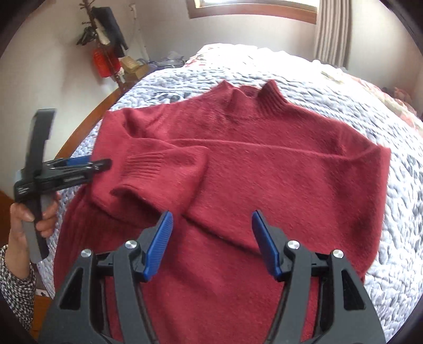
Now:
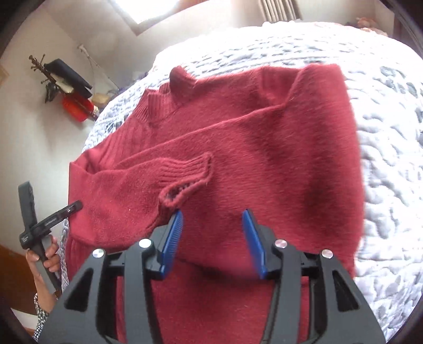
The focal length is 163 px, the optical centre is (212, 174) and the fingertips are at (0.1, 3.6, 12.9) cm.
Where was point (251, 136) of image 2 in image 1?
[328, 172]
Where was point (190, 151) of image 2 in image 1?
[279, 163]
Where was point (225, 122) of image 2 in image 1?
[311, 152]
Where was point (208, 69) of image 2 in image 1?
[294, 96]
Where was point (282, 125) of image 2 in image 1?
[350, 173]
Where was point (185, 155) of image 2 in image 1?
[273, 164]
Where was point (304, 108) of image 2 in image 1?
[368, 170]
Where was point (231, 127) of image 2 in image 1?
[315, 158]
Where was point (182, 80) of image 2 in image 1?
[275, 95]
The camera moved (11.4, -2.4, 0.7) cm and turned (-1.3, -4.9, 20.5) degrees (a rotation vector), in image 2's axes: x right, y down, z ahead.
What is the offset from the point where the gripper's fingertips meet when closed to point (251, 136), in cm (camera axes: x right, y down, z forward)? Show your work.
Same point in image 1: (328, 172)
Lens distortion: too large to triangulate
Depth by eye ≈ 14.3 cm
Right of the camera = (x - centre x) × depth / focal length = (251 - 212) × 14.3 / 163 = 3.4 cm
Down from the camera = (y - centre y) × depth / focal length = (136 - 174) × 14.3 / 163 = -3.3 cm
From the fingertips = (right, down, depth) - fingertips = (3.4, -3.3, 14.3) - (0.1, 3.6, 12.9) = (3.3, -6.9, 1.4) cm
Between the fingers? no
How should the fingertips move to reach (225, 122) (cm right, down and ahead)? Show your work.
Same point in image 1: (311, 152)
Lens distortion: too large to triangulate
Depth by eye ≈ 16.1 cm
Right of the camera ≈ 1.4 cm
Down from the camera ≈ -5.3 cm
From the fingertips = (right, down, depth) - fingertips = (1.4, -5.3, 16.1) - (0.1, 3.6, 12.9) = (1.3, -8.9, 3.2) cm
Between the fingers? no
